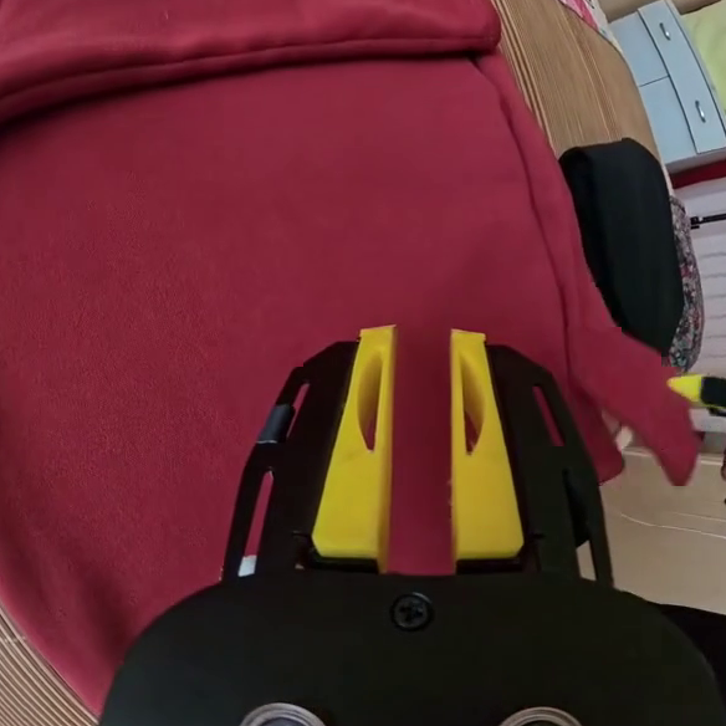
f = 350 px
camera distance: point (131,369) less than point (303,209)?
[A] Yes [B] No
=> A
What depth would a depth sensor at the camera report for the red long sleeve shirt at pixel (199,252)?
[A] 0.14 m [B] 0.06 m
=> A
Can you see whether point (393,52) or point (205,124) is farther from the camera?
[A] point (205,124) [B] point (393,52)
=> B
